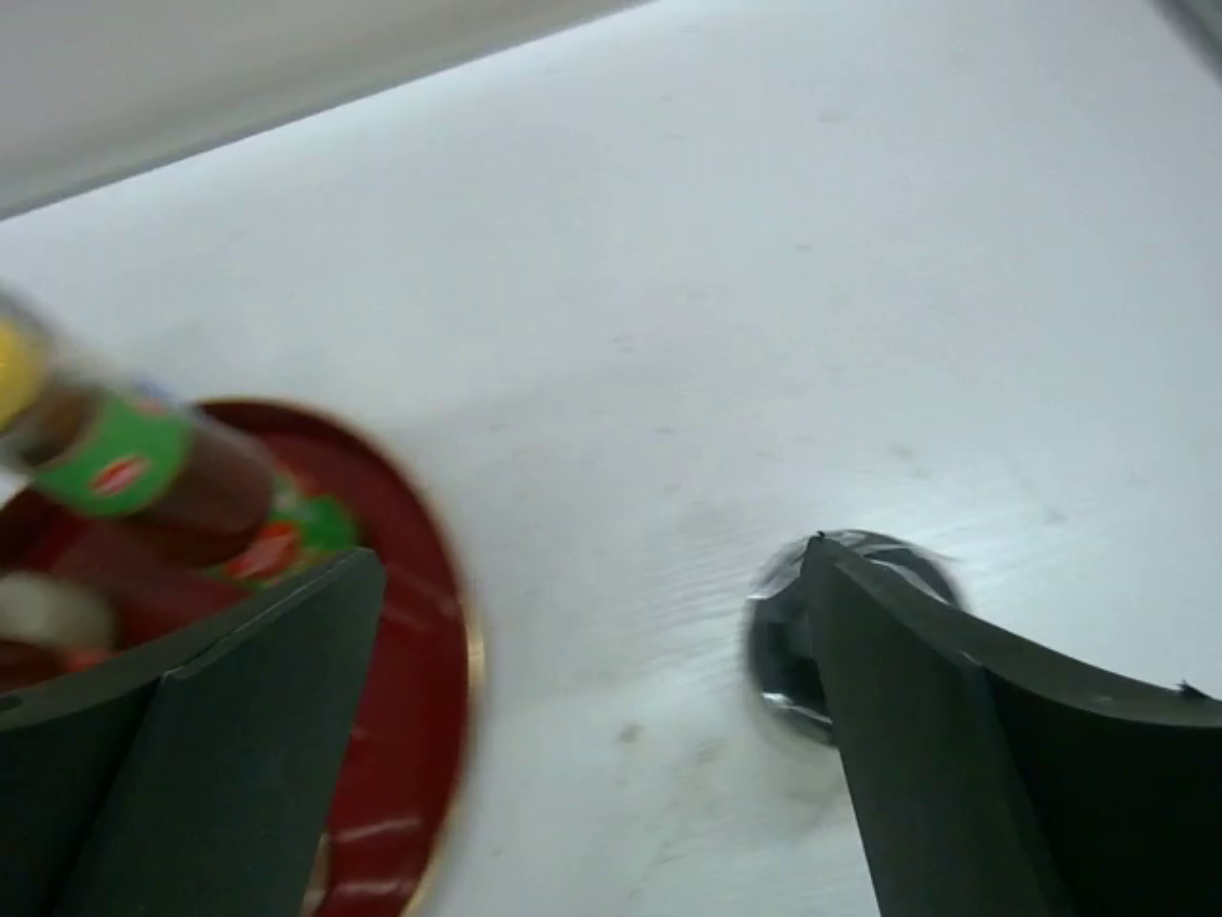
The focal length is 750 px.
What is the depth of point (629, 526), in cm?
34.6
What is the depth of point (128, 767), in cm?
7.3
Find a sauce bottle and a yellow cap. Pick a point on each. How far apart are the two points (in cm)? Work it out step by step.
Sauce bottle: pixel (117, 453), depth ≈ 22.2 cm
Yellow cap: pixel (23, 362), depth ≈ 19.4 cm
Offset across the image ≈ 2.4 cm
Depth offset = 22.2 - 19.4 = 2.8 cm
Total distance = √(offset across the image² + depth offset²) = √(2.4² + 2.8²) = 3.7 cm
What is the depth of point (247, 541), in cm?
27.5
